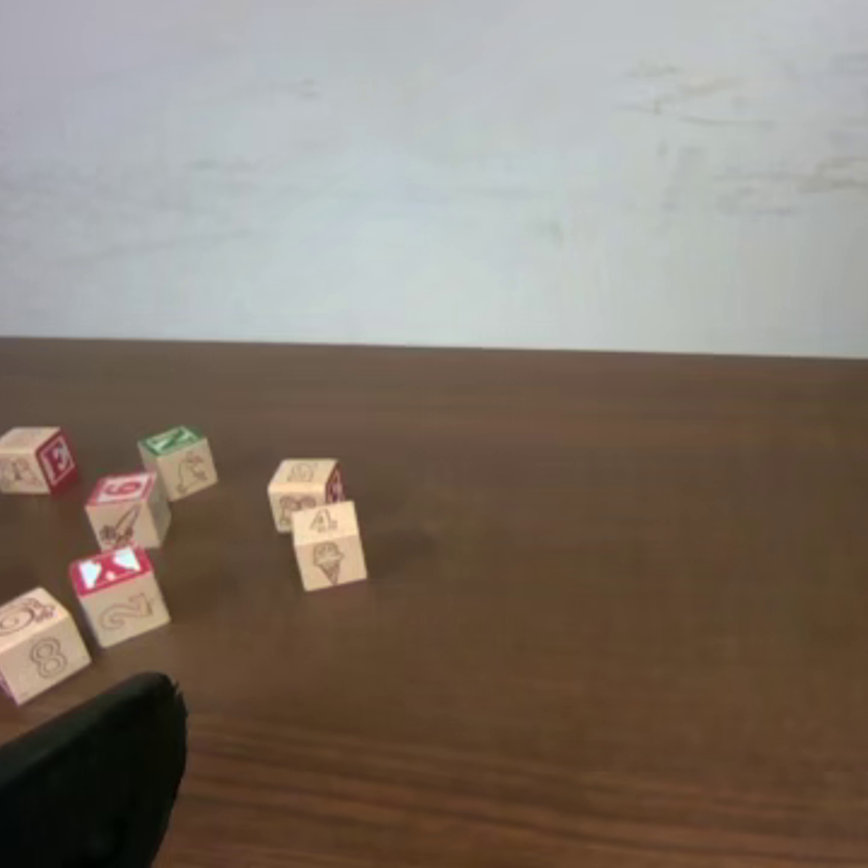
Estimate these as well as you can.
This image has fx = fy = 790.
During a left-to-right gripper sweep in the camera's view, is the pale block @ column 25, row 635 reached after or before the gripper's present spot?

Before

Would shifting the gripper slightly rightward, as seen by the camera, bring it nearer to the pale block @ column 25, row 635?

No

